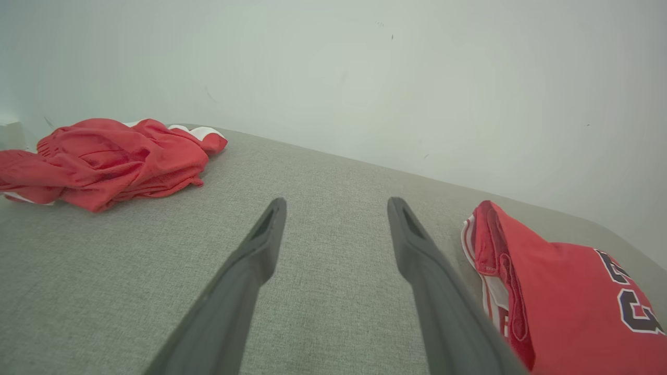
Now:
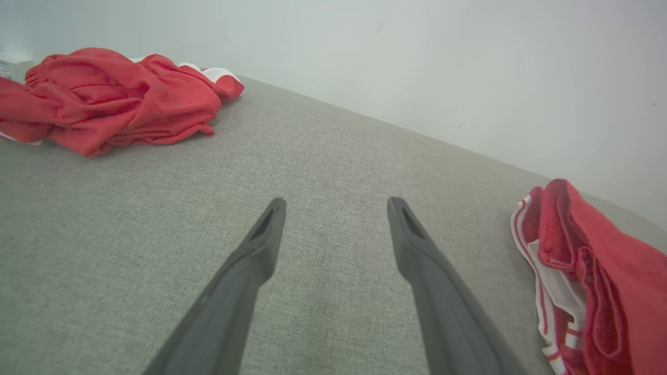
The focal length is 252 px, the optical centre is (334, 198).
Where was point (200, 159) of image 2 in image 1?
[192, 207]
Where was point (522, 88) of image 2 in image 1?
[471, 122]
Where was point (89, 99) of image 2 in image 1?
[97, 163]
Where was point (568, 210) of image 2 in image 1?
[496, 225]
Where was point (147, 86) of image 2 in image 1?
[147, 151]
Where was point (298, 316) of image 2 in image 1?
[281, 330]
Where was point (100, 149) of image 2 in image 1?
[106, 205]
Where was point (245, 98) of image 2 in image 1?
[228, 150]
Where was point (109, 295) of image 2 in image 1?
[122, 325]
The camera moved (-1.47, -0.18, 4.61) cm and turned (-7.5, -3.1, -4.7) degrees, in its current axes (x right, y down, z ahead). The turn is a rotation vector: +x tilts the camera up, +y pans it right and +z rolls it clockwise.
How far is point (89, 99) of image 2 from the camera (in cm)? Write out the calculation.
Same point in image 1: (97, 163)
Lens distortion: too large to triangulate
Depth by eye ≈ 19.6 cm
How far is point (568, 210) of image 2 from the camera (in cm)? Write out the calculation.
Same point in image 1: (496, 225)
Lens distortion: too large to triangulate
Depth by eye ≈ 20.9 cm
